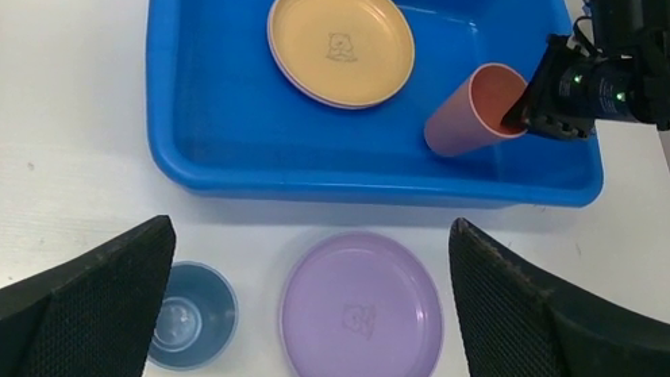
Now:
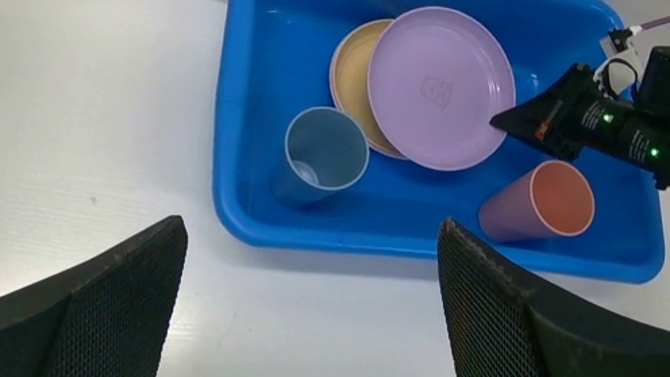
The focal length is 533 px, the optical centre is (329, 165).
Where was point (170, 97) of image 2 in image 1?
[106, 61]
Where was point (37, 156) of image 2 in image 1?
out of view
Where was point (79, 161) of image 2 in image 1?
[13, 129]
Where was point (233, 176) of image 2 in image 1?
[167, 121]
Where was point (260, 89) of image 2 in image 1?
[197, 49]
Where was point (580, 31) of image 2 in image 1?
out of view
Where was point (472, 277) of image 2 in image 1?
on the gripper
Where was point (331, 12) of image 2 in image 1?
out of view
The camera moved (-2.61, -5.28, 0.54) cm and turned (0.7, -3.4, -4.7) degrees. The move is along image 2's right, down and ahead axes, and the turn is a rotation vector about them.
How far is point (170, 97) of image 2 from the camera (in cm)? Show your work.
In image 1: (106, 61)
Lens distortion: small
With the camera's turn undone = (106, 61) rotated by (-0.7, 3.4, 4.7) degrees = (151, 54)
Shift in y = 54 - 97 = -43 px
Pixels from centre = 54 - 165 = -111 px
Depth = (focal length * move down - pixels from centre * move ahead) / shift = (533 * (-5.28) - (-111) * 0.54) / (-43) = (-2814.24 - (-59.94)) / (-43) = -2754.3 / (-43) = 64.1 cm
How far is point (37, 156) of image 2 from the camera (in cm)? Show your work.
In image 1: out of view, so can't triangulate
Estimated depth: about 56.2 cm
